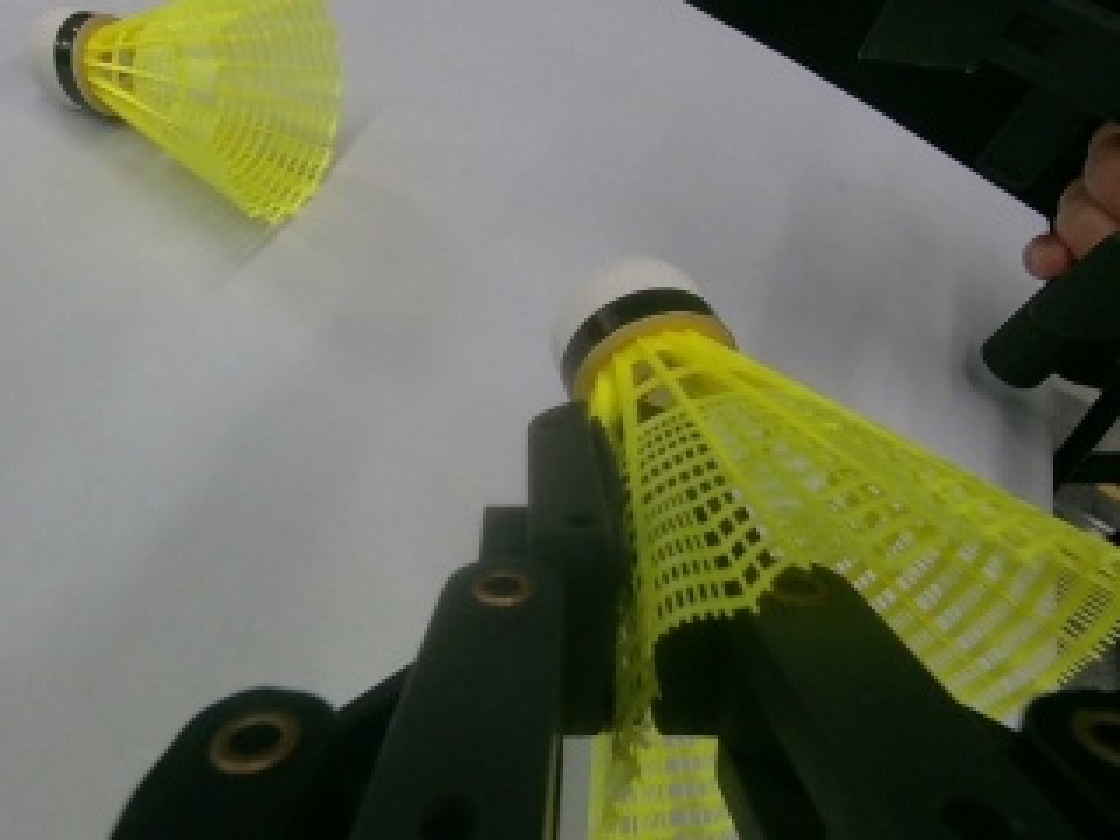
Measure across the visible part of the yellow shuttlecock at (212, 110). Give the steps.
True span ~ 7.0 cm
Endpoints: (89, 110), (337, 110)
Span in pixels = 337 - 89 = 248 px
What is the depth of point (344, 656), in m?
0.16
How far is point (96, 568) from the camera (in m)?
0.16
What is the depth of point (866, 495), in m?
0.08
